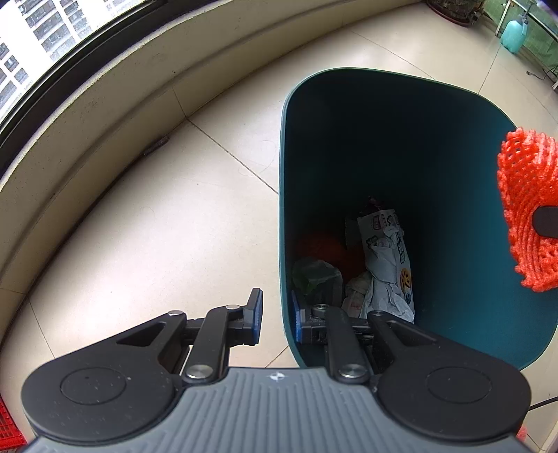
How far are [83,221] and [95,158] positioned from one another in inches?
5.67

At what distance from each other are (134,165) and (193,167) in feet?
0.49

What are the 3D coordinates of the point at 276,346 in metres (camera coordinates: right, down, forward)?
(-0.011, 0.166, 0.384)

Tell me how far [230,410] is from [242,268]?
0.38 m

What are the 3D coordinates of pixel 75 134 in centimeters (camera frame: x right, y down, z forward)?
(-38.4, -19.7, 33.6)

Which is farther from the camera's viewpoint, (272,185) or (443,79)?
(443,79)

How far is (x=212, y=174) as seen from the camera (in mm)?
481

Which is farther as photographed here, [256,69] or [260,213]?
[256,69]

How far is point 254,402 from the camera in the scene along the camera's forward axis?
0.05m

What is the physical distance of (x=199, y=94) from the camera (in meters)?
0.51

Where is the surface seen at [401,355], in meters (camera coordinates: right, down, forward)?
(0.036, 0.035, 0.068)

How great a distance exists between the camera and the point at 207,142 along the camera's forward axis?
50.6 cm

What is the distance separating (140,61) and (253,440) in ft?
1.82

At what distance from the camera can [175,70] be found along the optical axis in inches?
16.64

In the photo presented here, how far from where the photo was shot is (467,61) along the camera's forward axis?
2.106 ft

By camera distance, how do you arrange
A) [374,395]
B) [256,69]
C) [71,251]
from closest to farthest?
[374,395] → [71,251] → [256,69]

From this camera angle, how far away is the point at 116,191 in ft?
1.55

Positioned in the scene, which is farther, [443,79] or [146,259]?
[443,79]

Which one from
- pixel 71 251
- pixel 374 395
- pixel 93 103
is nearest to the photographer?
pixel 374 395

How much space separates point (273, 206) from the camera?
0.46 metres

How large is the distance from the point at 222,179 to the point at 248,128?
12.7 centimetres

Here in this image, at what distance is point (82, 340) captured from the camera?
36.5 cm

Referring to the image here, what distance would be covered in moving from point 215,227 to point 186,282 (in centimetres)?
10.8
